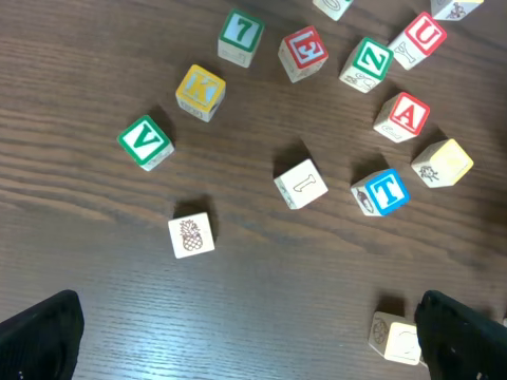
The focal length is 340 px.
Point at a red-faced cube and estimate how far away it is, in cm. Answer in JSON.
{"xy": [303, 53], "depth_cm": 28.2}
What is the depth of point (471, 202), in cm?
32.2
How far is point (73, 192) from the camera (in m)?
0.285
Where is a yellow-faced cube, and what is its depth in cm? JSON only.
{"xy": [200, 93], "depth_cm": 27.1}
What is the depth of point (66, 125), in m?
0.288
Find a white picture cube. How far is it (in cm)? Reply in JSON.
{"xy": [301, 185], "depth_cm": 27.4}
